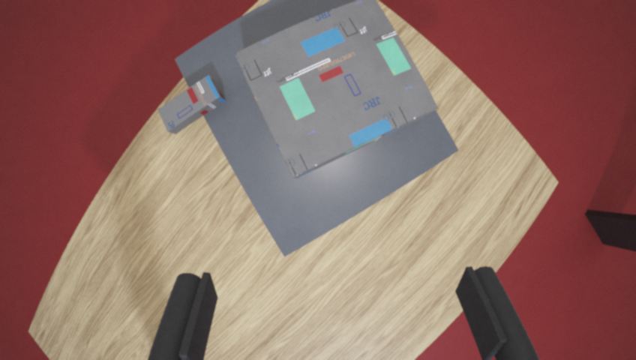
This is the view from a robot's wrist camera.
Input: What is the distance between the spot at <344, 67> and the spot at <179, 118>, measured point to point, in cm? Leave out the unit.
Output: 24.8
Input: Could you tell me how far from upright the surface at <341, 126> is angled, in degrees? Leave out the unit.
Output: 90
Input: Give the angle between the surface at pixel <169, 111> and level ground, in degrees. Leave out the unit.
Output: 0
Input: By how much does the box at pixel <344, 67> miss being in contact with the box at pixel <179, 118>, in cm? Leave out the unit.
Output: 4.8
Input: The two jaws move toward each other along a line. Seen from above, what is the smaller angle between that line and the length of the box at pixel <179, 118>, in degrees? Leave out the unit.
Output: 30
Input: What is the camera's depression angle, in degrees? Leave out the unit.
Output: 89
